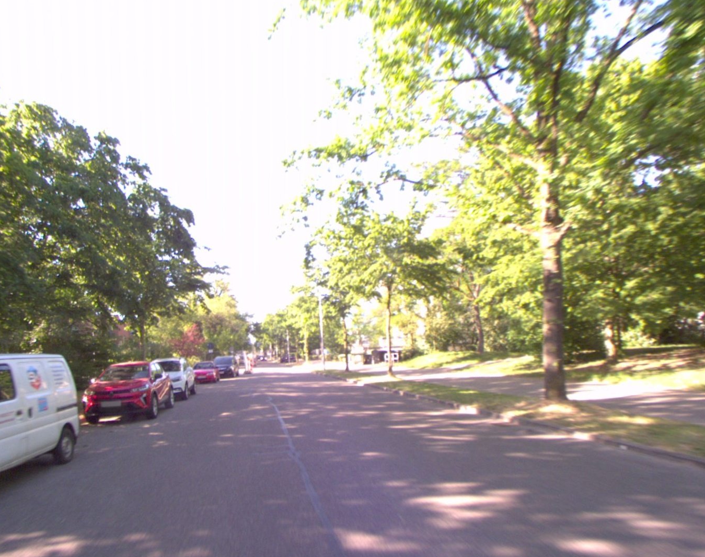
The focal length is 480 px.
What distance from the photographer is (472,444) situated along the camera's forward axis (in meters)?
8.57

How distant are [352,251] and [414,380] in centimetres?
713

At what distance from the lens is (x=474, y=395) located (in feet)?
50.2

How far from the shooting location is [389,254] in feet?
70.6

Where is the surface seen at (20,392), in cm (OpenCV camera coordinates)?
(-447, 149, 570)

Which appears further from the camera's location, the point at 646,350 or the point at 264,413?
the point at 646,350

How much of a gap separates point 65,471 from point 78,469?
26 cm

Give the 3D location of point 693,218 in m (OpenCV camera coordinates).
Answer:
(9.80, -1.56, 15.90)

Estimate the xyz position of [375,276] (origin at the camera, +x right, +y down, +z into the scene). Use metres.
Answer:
(0.84, 0.00, 21.17)

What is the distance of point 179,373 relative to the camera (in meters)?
17.3

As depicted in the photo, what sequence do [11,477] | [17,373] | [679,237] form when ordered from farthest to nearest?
[679,237] > [17,373] > [11,477]

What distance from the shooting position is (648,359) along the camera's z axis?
21.0 m

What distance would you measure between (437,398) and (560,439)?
6.69m

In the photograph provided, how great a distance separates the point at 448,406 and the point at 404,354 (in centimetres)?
3230

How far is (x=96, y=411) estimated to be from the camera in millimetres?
10799

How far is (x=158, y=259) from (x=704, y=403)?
20.7 meters

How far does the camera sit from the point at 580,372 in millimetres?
20409

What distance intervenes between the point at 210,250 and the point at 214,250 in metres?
0.24

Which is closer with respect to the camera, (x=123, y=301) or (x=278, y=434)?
(x=278, y=434)

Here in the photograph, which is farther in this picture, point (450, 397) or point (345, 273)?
point (345, 273)

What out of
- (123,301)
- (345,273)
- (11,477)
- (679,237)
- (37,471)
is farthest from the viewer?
(345,273)

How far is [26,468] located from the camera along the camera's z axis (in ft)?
18.1

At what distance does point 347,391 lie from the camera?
803 inches
